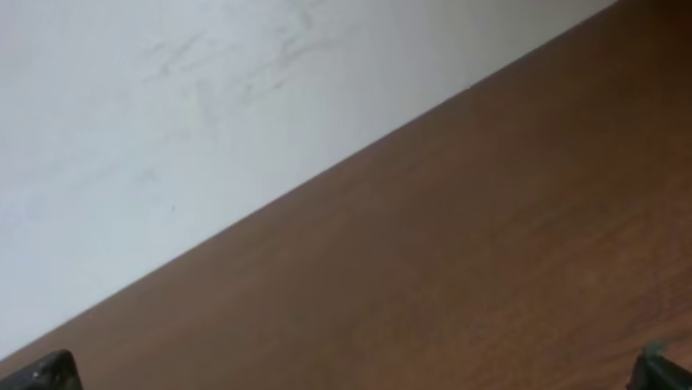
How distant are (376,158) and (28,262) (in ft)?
1.280

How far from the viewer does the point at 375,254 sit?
0.460m

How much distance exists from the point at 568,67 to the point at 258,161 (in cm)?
35.2

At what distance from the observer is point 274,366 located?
0.401 meters

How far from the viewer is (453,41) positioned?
25.11 inches

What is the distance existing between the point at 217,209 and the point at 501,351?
1.306 ft

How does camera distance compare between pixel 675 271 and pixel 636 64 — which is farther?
pixel 636 64

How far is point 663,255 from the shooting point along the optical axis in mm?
321

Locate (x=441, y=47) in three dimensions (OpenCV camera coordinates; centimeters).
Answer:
(11.1, -17.2, 63.6)

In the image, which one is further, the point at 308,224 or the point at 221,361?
the point at 308,224

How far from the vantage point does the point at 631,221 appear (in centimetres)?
35.5

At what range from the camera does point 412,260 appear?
0.430 metres

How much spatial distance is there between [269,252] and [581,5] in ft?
1.572

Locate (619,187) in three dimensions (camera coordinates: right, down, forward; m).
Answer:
(0.194, -0.005, 0.389)

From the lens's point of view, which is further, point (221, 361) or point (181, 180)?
point (181, 180)

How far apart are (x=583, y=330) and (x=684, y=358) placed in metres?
0.051

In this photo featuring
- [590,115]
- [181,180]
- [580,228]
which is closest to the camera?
[580,228]

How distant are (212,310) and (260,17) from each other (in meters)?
0.297

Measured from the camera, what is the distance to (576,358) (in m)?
0.293

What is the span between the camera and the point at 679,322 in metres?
0.282

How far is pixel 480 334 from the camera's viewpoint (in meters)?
0.337

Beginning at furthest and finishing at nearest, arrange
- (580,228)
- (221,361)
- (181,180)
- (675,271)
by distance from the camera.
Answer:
(181,180)
(221,361)
(580,228)
(675,271)

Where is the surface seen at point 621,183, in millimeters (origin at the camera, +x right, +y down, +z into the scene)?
(197, -8, 391)
